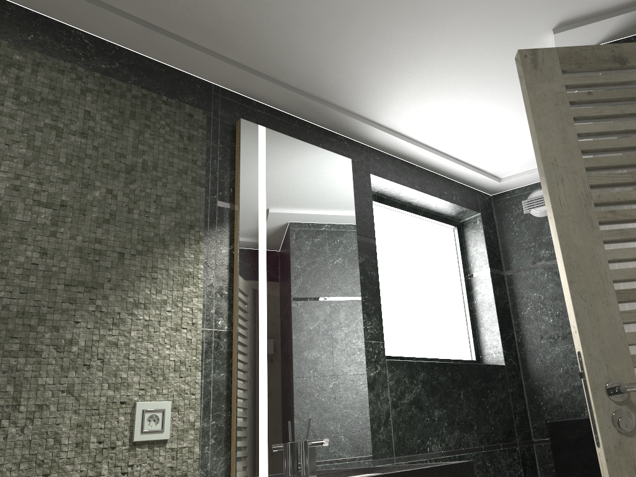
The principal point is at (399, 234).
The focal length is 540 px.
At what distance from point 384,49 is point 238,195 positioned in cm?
94

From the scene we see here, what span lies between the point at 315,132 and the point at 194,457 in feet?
5.58

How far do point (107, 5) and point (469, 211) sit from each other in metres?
2.48

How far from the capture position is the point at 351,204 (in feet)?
9.51

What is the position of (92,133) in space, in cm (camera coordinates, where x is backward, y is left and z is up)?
(-207, 117, 38)

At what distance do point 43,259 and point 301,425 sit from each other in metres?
1.15

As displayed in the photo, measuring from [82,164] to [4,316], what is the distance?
1.99 feet

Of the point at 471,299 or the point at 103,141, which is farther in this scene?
the point at 471,299

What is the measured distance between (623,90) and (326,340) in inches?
63.4

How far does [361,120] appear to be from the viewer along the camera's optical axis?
2.99 metres

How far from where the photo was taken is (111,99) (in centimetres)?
217

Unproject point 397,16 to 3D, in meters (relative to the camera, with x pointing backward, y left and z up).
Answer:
(-2.31, 0.01, 0.93)

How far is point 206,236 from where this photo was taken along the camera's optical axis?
2276 mm

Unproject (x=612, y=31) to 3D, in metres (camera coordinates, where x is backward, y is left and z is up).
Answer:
(-2.48, -0.98, 0.93)

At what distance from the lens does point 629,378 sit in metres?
1.57

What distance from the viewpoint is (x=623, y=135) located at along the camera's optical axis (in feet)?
6.18

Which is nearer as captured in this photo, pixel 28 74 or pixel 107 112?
pixel 28 74

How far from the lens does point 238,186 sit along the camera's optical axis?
2.43m

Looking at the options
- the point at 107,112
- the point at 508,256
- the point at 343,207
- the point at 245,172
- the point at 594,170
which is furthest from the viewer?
the point at 508,256

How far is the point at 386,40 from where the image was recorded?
2442 millimetres

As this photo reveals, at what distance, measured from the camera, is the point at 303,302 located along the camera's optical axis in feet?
8.08

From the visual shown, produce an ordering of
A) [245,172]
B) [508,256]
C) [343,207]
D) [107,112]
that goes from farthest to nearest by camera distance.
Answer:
1. [508,256]
2. [343,207]
3. [245,172]
4. [107,112]

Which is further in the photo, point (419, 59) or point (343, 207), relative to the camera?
point (343, 207)
